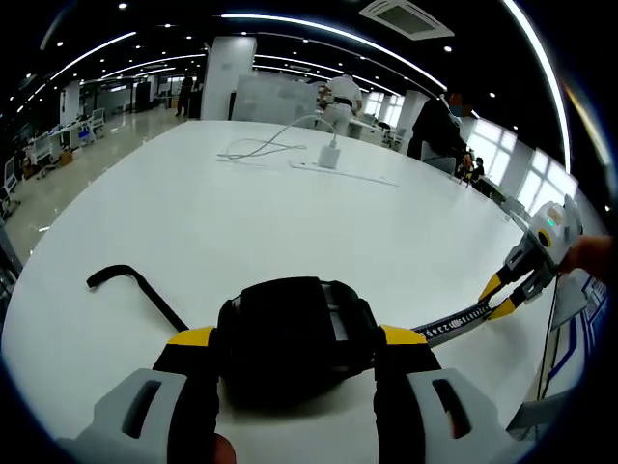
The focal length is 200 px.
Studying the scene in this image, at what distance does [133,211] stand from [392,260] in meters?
0.36

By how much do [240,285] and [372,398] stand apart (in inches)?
5.84

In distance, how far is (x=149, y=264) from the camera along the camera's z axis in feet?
0.53

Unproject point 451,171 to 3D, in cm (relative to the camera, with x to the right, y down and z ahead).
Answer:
(106.7, -46.5, 115.6)

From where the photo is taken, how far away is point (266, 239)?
9.13 inches

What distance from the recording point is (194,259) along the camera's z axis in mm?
184

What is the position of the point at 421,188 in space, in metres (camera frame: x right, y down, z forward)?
(0.379, -0.151, 0.576)

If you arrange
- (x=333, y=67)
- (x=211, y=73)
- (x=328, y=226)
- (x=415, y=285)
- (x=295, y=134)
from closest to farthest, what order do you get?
(x=415, y=285) → (x=328, y=226) → (x=295, y=134) → (x=211, y=73) → (x=333, y=67)

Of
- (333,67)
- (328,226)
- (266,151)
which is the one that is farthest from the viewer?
(333,67)

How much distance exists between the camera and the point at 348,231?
28.0cm

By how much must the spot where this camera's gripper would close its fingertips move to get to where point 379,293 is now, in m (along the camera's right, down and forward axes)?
(0.077, 0.003, 0.087)

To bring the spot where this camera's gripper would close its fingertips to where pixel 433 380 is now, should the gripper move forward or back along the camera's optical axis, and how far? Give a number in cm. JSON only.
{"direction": "back", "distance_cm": 6.5}

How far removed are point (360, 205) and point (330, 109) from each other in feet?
7.88

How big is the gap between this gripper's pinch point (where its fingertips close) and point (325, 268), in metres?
0.10

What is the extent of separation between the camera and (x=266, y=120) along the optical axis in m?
0.90

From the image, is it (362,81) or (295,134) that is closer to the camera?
(295,134)

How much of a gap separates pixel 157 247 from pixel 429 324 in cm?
29.6

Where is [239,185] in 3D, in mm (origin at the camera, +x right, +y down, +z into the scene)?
(-108, -84, 322)

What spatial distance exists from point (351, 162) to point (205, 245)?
500 mm

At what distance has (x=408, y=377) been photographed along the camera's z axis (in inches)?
2.26

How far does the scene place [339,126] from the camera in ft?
7.63

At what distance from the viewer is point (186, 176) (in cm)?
31.4

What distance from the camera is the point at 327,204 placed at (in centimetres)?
33.1

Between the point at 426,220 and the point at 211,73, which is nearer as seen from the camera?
the point at 426,220

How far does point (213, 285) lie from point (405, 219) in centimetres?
34.0

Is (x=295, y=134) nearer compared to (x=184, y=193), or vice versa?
(x=184, y=193)

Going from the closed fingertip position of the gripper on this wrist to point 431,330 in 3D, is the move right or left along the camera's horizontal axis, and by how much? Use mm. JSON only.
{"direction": "right", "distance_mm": 123}
